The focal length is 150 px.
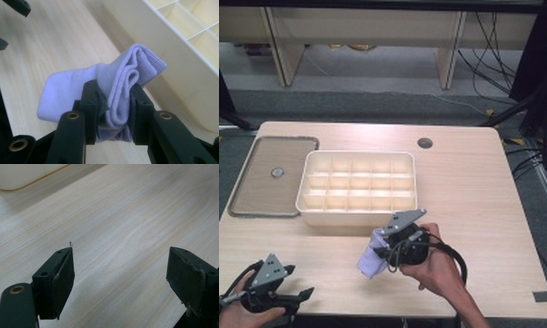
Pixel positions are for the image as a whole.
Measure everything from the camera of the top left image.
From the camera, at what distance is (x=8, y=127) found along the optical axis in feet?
0.88

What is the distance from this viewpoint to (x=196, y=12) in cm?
26.1

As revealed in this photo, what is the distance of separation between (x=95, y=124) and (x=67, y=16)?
240mm

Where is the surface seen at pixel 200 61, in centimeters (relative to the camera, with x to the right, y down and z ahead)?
(8.1, -1.9, 14.0)

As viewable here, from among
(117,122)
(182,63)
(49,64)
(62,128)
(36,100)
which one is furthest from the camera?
(49,64)

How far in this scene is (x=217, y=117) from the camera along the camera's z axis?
159 millimetres

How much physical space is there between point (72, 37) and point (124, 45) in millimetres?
86

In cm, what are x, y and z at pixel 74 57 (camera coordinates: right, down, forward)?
(-5.4, -3.7, 22.3)

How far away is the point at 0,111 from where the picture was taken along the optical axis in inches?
11.10

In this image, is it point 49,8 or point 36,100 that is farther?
point 49,8

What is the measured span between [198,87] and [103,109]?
124mm

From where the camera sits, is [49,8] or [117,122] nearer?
[117,122]

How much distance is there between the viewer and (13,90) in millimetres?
195

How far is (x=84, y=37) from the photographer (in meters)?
0.24

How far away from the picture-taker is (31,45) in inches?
8.94

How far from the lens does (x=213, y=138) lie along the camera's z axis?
0.617 ft

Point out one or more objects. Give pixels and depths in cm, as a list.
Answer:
- folded lilac sock [105,85]: 8.9 cm

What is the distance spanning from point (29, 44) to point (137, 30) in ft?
0.55
